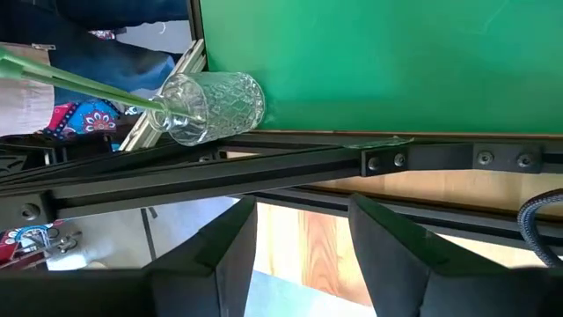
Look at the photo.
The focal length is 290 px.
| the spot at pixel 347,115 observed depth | 0.253 m |
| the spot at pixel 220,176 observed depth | 0.178 m |
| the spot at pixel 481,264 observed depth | 0.057 m |
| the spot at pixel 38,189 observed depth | 0.156 m |
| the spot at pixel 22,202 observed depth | 0.151 m |
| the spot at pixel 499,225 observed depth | 0.192 m |
